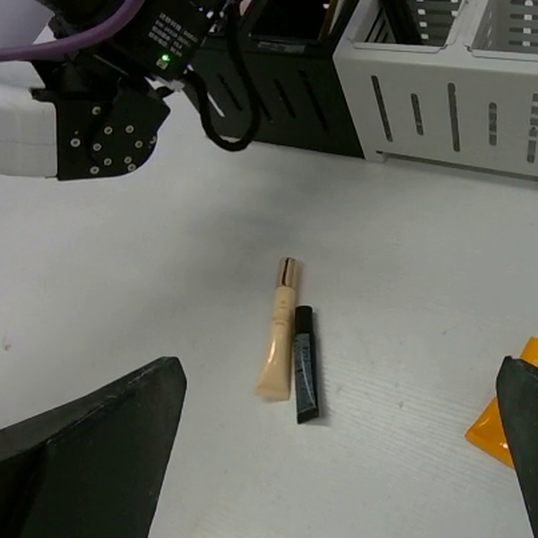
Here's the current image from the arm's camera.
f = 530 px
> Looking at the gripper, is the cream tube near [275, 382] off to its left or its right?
The answer is left.
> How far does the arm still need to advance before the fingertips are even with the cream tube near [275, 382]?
I'd say 14.7 cm.
